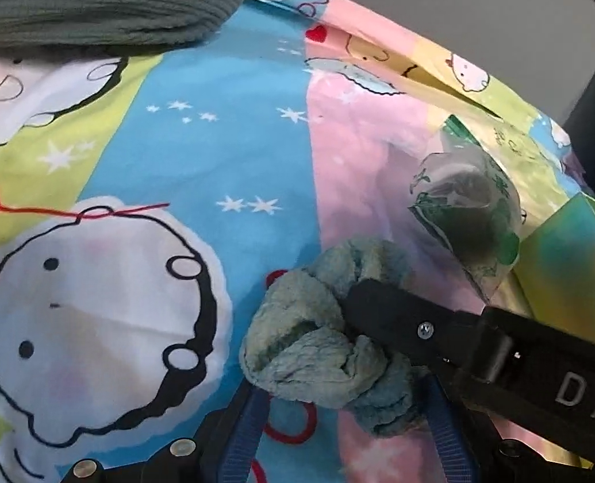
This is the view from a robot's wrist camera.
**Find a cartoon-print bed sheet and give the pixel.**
(x=214, y=154)

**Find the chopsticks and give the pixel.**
Not visible

